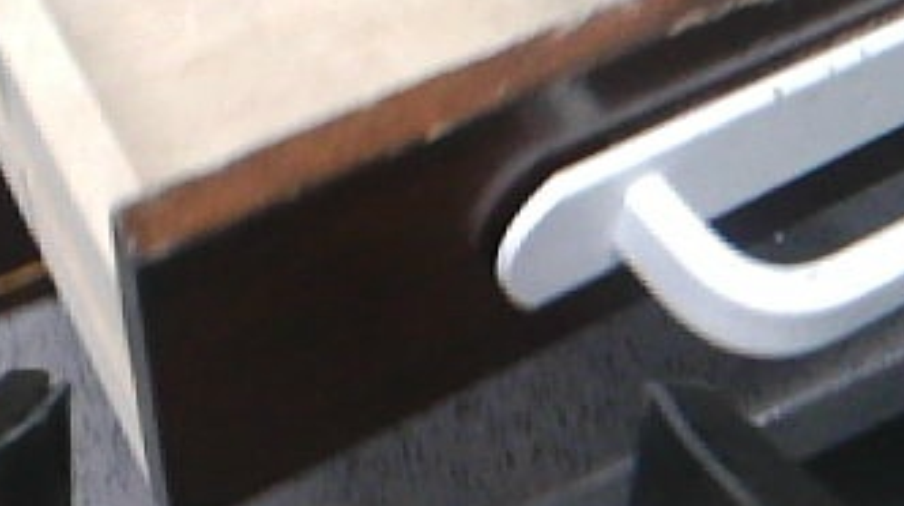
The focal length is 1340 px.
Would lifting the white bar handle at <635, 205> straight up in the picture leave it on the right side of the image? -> Yes.
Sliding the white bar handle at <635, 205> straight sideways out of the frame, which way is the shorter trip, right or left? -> Right.
